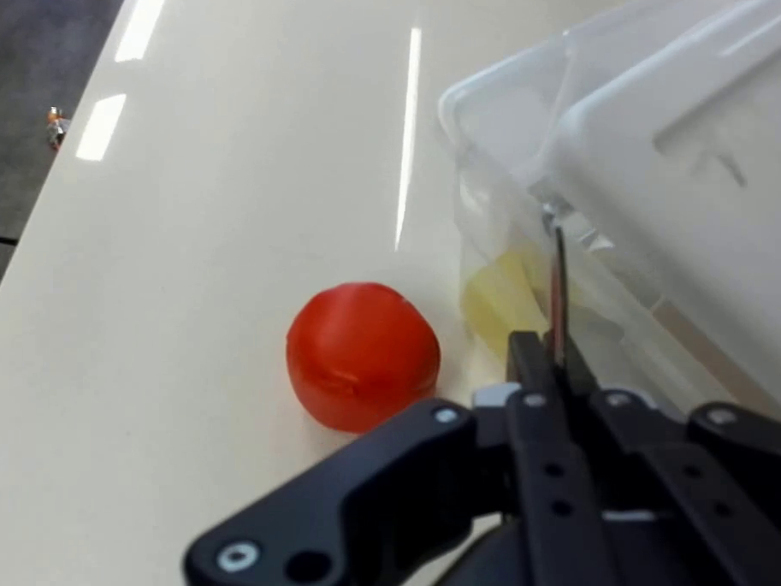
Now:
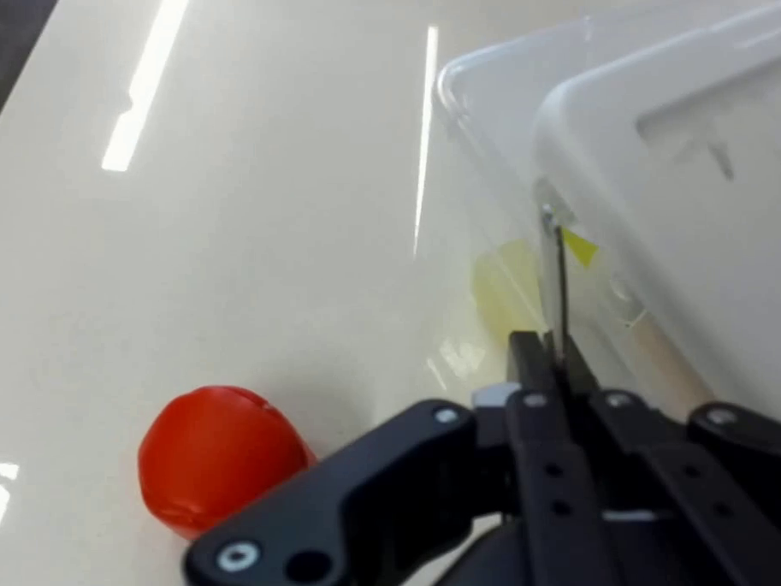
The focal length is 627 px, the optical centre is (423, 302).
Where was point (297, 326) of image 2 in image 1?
[399, 248]
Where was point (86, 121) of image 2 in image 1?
[183, 60]
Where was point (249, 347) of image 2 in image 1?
[357, 265]
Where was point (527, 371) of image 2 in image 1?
on the gripper
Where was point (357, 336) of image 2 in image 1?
[453, 259]
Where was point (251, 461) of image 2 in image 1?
[400, 343]
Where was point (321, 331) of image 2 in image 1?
[420, 253]
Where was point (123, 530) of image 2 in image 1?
[261, 418]
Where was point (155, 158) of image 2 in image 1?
[252, 96]
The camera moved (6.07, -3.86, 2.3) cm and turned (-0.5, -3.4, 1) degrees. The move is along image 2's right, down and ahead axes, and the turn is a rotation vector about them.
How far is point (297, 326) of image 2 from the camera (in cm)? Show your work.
Same point in image 1: (399, 248)
Lens distortion: small
With the camera's turn undone = (399, 248) rotated by (0.5, 3.4, -1) degrees = (435, 243)
Parallax in x = 435 - 297 = 138 px
Pixels from centre = 435 - 423 = 12 px
Depth = (focal length * move right - pixels from centre * move ahead) / parallax = (627 * 6.07 - 12 * 2.3) / 138 = (3805.89 - 27.6) / 138 = 3778.29 / 138 = 27.4 cm
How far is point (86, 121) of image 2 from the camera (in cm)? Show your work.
Same point in image 1: (183, 60)
Lens distortion: small
With the camera's turn undone = (183, 60) rotated by (0.5, 3.4, -1) degrees = (220, 63)
Parallax in x = 220 - 86 = 134 px
Pixels from centre = 220 - 423 = -203 px
Depth = (focal length * move right - pixels from centre * move ahead) / parallax = (627 * 6.07 - (-203) * 2.3) / 134 = (3805.89 - (-466.9)) / 134 = 4272.79 / 134 = 31.9 cm
